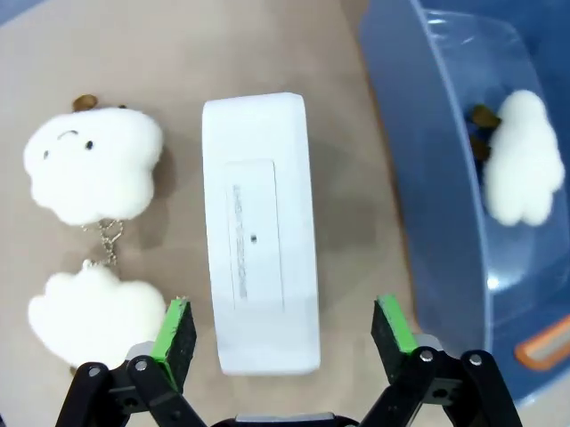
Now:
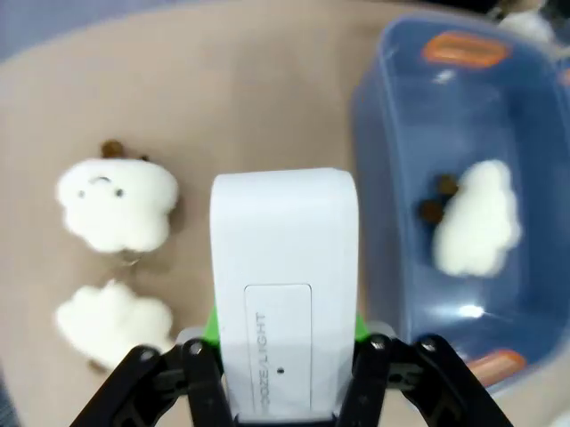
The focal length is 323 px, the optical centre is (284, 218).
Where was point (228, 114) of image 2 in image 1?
[221, 51]
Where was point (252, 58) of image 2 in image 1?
out of view
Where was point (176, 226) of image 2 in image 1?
[165, 187]
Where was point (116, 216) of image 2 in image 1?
[86, 176]
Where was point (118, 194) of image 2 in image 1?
[88, 147]
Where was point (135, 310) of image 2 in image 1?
[118, 297]
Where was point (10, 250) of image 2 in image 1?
out of view
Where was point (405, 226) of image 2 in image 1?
[464, 149]
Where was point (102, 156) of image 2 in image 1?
[73, 111]
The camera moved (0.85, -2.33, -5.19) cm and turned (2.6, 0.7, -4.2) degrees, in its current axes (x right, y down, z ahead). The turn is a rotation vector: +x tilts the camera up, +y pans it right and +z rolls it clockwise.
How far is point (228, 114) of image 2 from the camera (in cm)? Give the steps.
In image 1: (221, 51)
Lens distortion: too large to triangulate
Depth ~ 26.1 cm
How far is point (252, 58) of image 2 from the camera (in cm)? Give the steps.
In image 1: out of view, so can't triangulate
Depth ~ 26.2 cm
